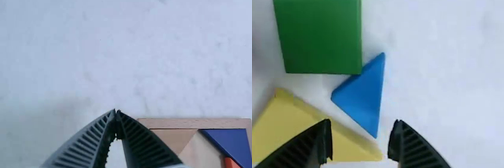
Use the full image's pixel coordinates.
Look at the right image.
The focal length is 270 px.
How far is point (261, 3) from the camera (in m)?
0.124
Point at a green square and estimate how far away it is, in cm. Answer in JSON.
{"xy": [318, 32], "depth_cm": 11.5}
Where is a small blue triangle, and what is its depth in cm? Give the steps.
Position in the image: (362, 94)
Edge pixels: (333, 90), (381, 95)
Span in the image = √((381 − 333)² + (95 − 90)²) = 48 px
Actual span ≈ 2.5 cm
Distance from the camera = focal length × actual span ÷ span in the image = 270 × 2.5 ÷ 48 = 14.1 cm
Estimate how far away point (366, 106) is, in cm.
13.3
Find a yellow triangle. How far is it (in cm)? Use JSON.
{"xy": [290, 129], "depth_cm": 14.8}
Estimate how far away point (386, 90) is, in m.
0.137
